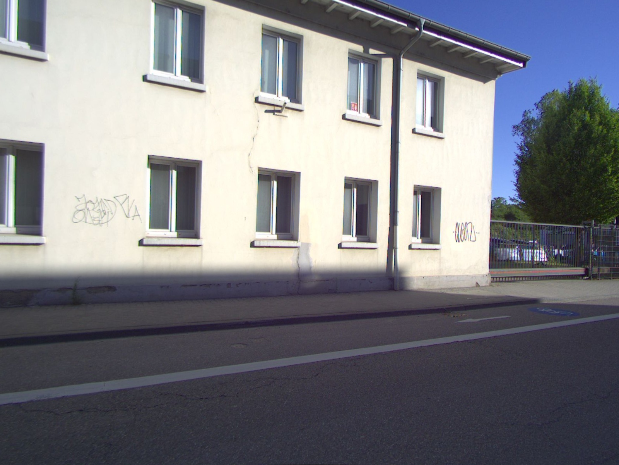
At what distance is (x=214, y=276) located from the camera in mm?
7968

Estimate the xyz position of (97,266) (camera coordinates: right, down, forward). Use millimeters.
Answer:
(-3850, 589, 7001)

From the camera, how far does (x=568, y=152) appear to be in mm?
15256

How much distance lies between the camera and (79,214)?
6876mm

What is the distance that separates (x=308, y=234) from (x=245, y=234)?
1.53m

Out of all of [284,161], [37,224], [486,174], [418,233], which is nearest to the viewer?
[37,224]

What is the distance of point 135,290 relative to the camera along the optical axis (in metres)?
7.22

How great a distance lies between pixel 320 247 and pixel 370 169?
236cm

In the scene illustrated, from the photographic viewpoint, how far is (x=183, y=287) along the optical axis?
7.63 meters

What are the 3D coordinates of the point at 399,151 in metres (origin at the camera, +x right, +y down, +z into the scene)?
(2.40, -2.08, 10.13)

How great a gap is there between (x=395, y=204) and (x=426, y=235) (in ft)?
5.39

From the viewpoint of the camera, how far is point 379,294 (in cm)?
935

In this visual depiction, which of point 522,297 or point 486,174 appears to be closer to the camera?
point 522,297

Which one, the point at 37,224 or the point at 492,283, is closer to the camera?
the point at 37,224

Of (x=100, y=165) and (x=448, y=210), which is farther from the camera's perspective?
(x=448, y=210)

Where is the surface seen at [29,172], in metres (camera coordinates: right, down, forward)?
(-5.03, -1.03, 6.95)

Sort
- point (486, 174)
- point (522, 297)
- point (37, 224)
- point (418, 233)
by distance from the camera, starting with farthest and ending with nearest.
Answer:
point (486, 174), point (418, 233), point (522, 297), point (37, 224)

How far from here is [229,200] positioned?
8.08 meters

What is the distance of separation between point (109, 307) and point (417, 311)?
596cm

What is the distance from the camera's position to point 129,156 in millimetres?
7214

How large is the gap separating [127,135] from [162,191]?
1.20 meters

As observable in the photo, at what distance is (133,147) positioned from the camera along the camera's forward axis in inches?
285

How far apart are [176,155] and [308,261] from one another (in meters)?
3.61
